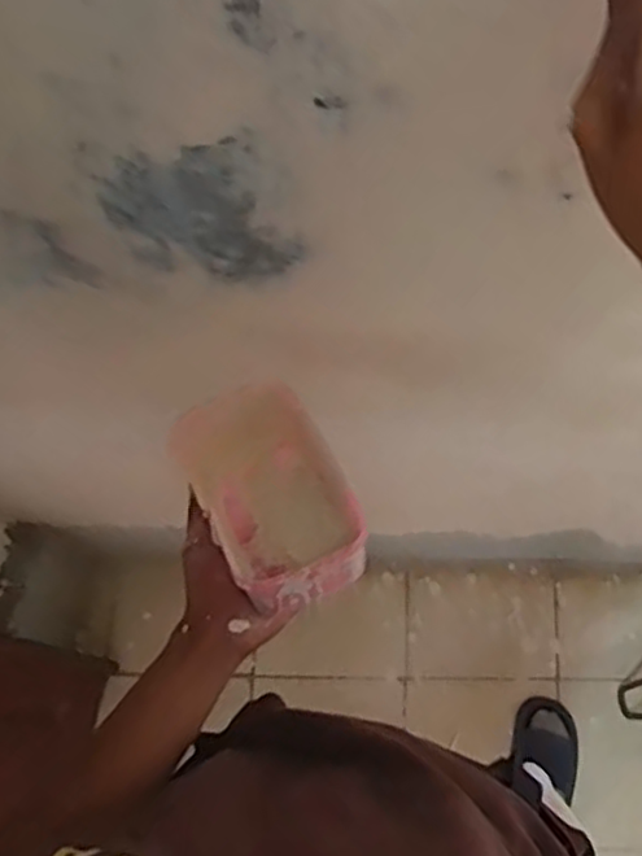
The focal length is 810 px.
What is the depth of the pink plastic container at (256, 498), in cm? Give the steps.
Endpoints: (224, 393), (324, 597)
Actual size ≈ 19.1 cm
Size in pixels = √((324 - 224)² + (597 - 393)²) = 227 px
Distance = focal length · actual size / size in pixels = 810 · 19.1 / 227 = 68.2 cm
